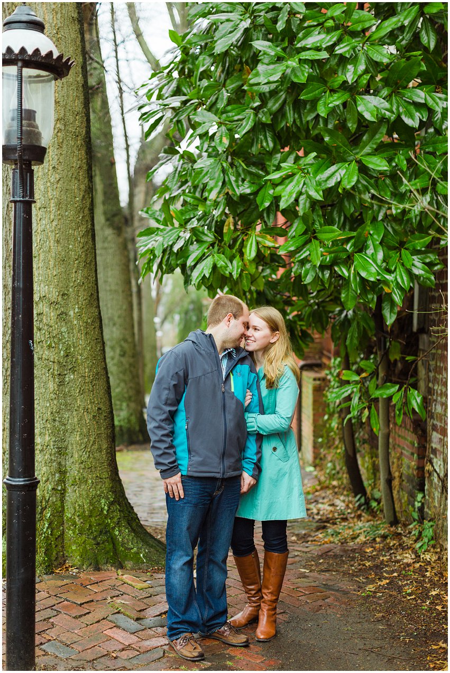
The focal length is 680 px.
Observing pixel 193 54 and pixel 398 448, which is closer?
pixel 193 54

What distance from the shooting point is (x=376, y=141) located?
4.18m

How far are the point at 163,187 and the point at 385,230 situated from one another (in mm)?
1943

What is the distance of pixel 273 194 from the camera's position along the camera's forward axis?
420cm

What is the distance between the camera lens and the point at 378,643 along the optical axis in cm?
396

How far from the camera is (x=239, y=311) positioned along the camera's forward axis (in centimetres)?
387

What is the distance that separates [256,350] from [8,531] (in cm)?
171

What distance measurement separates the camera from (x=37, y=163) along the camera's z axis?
3.38m

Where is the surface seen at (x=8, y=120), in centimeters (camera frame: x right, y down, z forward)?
(-107, -106, 334)

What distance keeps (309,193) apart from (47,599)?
2.98 metres

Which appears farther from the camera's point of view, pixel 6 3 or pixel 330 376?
pixel 330 376

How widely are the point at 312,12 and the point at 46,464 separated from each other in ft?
11.4

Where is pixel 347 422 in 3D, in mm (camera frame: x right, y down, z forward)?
(1248, 877, 6895)

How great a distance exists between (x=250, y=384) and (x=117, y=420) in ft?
29.4

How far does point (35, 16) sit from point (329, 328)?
6.49 m

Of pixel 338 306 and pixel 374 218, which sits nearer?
pixel 374 218

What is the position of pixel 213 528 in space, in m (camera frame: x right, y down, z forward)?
(-0.07, 1.11, 3.91)

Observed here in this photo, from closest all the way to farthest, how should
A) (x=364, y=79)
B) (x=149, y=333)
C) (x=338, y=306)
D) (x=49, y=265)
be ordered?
(x=364, y=79) → (x=49, y=265) → (x=338, y=306) → (x=149, y=333)

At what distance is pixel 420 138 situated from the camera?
454 centimetres

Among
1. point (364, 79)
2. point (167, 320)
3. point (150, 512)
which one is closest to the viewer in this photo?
point (364, 79)

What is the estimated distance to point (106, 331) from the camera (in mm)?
12594

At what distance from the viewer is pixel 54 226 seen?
481 centimetres

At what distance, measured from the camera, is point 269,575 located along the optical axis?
3990 millimetres
